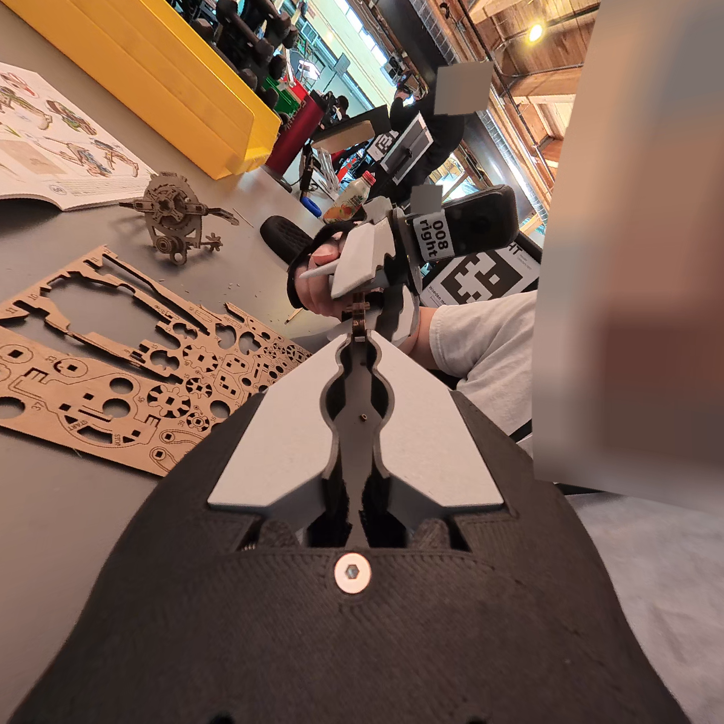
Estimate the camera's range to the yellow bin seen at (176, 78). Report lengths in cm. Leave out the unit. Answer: 35.5
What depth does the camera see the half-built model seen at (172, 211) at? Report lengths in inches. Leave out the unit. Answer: 9.1
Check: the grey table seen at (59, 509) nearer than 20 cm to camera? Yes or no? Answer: yes
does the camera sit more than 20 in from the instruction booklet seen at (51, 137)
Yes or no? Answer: no
